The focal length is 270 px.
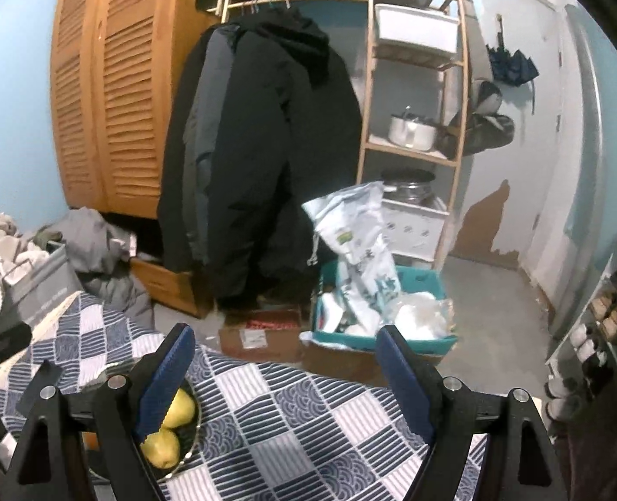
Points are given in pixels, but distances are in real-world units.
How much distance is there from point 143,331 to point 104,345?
0.357ft

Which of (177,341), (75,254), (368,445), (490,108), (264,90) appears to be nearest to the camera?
(177,341)

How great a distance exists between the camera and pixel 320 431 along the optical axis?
0.350 metres

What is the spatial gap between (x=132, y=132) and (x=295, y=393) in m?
0.829

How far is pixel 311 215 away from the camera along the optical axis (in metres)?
0.546

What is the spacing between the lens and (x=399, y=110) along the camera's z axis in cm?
86.2

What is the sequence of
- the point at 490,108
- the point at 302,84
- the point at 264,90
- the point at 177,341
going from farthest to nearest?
1. the point at 490,108
2. the point at 302,84
3. the point at 264,90
4. the point at 177,341

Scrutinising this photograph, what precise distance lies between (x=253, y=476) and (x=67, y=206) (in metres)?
1.345

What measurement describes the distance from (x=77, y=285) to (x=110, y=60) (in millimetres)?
715

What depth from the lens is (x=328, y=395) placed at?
39.6cm

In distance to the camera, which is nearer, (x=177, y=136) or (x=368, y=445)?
(x=368, y=445)

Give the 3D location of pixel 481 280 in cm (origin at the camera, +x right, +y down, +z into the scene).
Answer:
(106.4, 17.4, 138.3)

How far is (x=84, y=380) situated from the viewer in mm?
341

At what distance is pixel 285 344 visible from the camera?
0.802 metres

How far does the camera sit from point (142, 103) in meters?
0.580

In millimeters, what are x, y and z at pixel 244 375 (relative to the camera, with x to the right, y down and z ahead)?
(-105, 211, 407)

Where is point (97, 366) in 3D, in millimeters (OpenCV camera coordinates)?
(-419, 234, 376)

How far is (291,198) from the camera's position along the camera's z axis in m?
0.617

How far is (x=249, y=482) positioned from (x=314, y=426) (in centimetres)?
13.9

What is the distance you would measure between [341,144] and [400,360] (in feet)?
2.269

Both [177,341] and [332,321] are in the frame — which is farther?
[332,321]

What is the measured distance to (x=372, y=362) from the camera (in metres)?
0.585

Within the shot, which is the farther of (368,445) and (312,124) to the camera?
(312,124)
